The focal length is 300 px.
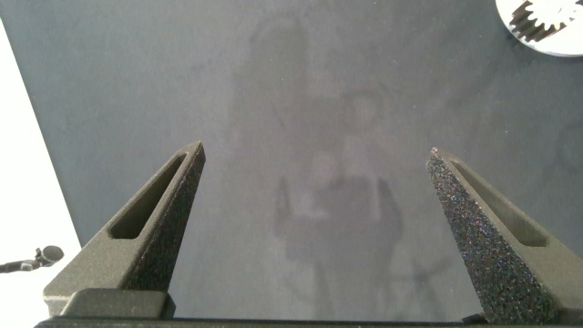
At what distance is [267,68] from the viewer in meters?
0.320

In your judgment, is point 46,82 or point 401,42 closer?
point 401,42

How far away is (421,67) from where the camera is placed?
0.979ft

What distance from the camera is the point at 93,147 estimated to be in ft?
1.141

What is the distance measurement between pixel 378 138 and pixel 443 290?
6.54 inches

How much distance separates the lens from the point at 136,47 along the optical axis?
342mm

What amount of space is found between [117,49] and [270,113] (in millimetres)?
200

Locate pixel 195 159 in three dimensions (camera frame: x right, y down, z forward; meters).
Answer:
(-0.036, -0.001, 0.112)

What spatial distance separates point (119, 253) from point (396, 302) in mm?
299

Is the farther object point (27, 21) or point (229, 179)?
point (27, 21)

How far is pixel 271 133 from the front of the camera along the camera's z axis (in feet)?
1.050

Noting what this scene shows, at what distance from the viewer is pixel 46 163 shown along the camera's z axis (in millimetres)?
356

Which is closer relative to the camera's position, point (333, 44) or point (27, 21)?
point (333, 44)

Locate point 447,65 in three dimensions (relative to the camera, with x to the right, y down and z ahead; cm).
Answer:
(15.7, -9.9, 29.5)

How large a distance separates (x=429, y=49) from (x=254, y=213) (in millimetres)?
249

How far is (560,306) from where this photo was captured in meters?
0.064

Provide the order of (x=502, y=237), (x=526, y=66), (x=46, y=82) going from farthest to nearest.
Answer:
1. (x=46, y=82)
2. (x=526, y=66)
3. (x=502, y=237)

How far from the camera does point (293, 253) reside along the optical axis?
31.7cm

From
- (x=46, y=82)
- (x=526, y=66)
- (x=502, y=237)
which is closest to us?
(x=502, y=237)

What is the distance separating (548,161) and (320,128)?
223 mm

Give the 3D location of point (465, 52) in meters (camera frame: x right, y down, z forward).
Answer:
(0.174, -0.111, 0.293)

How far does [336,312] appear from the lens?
0.309 metres

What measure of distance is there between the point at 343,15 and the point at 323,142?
136 millimetres
